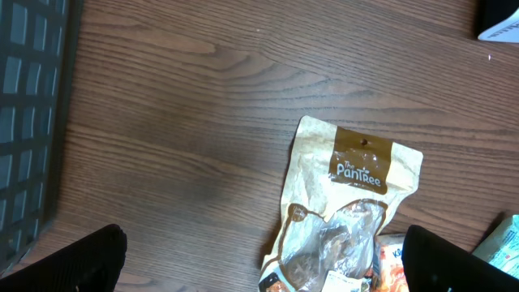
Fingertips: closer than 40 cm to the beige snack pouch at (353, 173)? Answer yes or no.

Yes.

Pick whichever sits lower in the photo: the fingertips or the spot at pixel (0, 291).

The spot at pixel (0, 291).

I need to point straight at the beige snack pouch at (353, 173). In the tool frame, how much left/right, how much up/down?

Right by 10.2 cm, down by 8.0 cm.

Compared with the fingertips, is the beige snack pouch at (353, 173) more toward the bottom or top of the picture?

Top.

